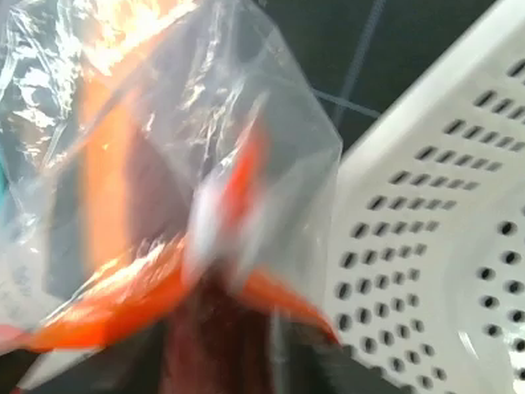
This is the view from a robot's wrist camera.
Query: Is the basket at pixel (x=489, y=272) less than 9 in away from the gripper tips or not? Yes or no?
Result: yes
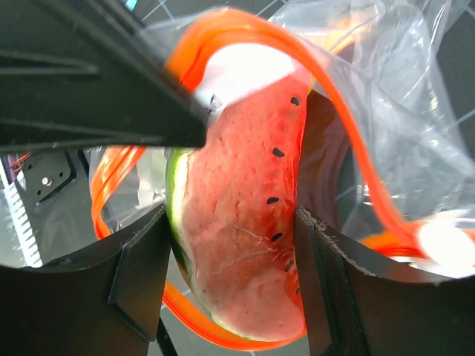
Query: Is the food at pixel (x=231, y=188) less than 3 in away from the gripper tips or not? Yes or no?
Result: yes
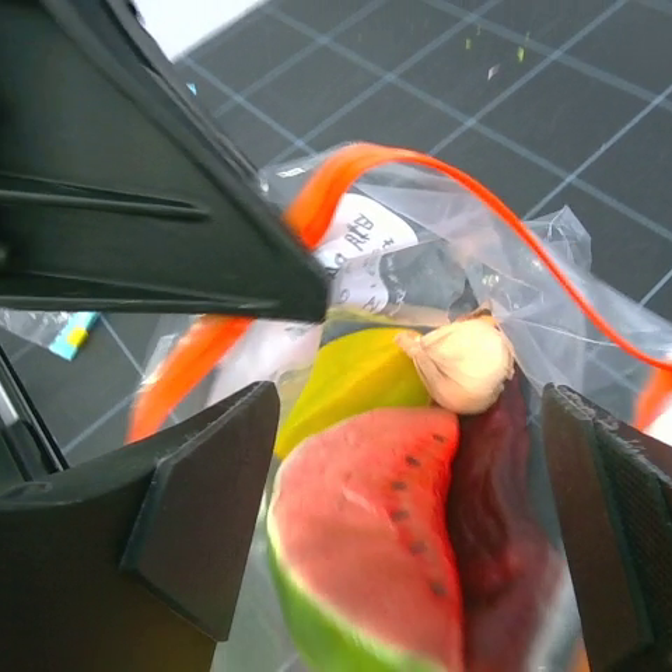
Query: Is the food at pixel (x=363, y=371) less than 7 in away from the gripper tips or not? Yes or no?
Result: yes
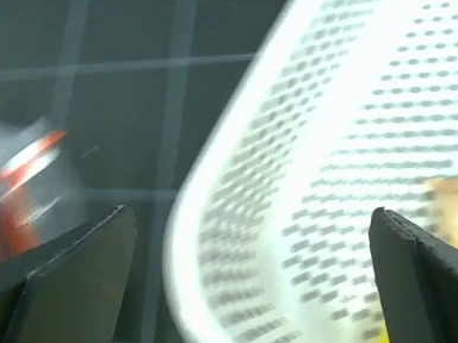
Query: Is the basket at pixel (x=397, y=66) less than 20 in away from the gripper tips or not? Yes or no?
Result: yes
